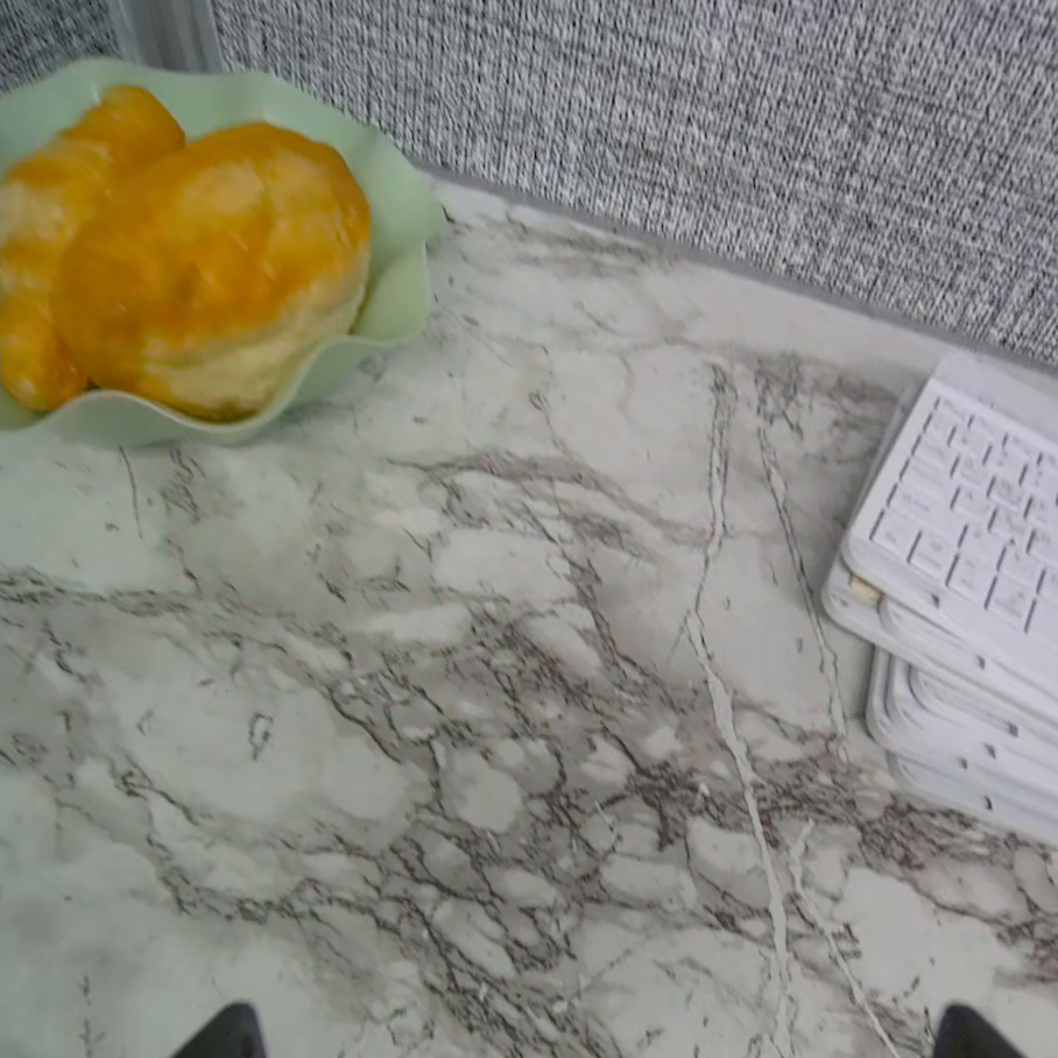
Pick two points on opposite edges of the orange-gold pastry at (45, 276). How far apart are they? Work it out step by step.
Actual span ≈ 12.5 cm
Edge pixels: (3, 383), (123, 85)
Span in pixels = √((123 - 3)² + (383 - 85)²) = 321 px
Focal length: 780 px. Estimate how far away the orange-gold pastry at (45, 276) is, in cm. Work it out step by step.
Depth = focal length × actual span / span in pixels = 780 × 12.5 / 321 = 30.4 cm
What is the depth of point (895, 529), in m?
0.31
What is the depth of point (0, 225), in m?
0.28
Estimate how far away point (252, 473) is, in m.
0.32
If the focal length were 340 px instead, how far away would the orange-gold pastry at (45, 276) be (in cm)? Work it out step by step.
Depth = focal length × actual span / span in pixels = 340 × 12.5 / 321 = 13.2 cm
